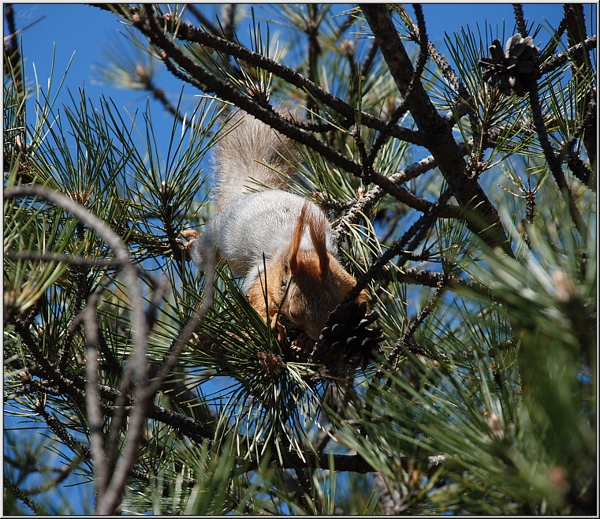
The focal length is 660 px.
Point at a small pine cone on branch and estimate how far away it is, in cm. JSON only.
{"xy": [348, 336], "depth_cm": 42.7}
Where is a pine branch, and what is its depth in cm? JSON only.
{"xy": [277, 70], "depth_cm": 43.3}
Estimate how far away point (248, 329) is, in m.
0.42
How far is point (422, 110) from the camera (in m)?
0.45
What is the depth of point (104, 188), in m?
0.46
